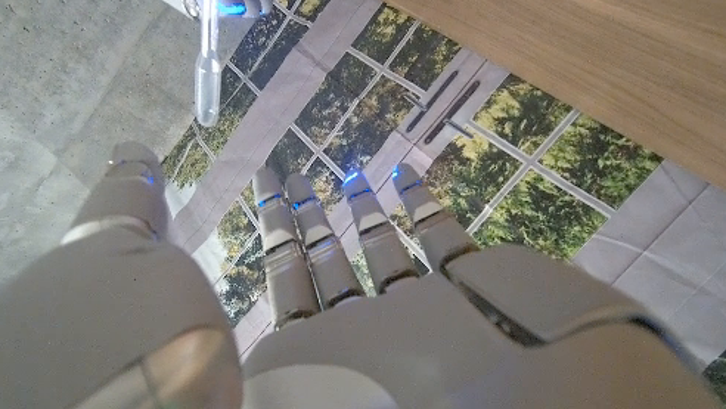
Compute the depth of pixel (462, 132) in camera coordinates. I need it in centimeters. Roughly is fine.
55 cm
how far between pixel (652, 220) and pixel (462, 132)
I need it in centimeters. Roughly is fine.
26 cm
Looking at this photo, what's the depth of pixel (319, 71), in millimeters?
745 mm
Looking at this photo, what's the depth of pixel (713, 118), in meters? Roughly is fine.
0.35 m
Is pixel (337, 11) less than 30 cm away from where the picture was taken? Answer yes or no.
no
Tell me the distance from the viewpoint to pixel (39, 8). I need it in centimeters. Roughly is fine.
64 cm
